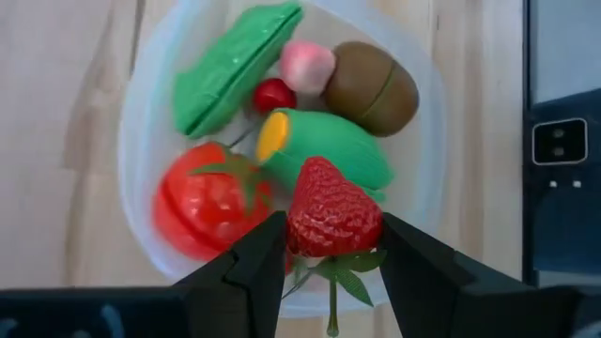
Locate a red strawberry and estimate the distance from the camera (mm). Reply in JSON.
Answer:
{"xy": [333, 215], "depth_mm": 101}

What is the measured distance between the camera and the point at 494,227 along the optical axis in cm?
32.6

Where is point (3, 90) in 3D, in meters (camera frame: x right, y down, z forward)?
(-0.156, -0.043, 0.157)

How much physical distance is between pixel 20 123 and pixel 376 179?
7.95 inches

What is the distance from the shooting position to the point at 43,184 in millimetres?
160

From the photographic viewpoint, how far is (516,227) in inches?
13.49

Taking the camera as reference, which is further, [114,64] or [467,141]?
[467,141]

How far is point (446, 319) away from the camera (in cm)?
6.2

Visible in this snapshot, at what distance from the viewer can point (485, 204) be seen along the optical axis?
32.3 cm

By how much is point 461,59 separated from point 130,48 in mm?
336

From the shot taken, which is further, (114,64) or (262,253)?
(114,64)

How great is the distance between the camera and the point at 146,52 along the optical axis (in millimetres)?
193

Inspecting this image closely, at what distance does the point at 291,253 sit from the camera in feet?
0.331

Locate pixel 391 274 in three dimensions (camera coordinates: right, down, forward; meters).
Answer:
(0.026, 0.030, 0.089)

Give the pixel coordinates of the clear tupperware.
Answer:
[132,169]

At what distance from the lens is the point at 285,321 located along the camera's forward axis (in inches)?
8.09

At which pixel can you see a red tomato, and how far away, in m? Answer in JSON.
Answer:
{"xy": [202, 201], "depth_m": 0.147}

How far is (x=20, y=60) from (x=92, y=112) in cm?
4.1

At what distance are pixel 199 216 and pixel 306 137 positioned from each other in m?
0.072

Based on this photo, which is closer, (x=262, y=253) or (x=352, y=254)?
(x=262, y=253)
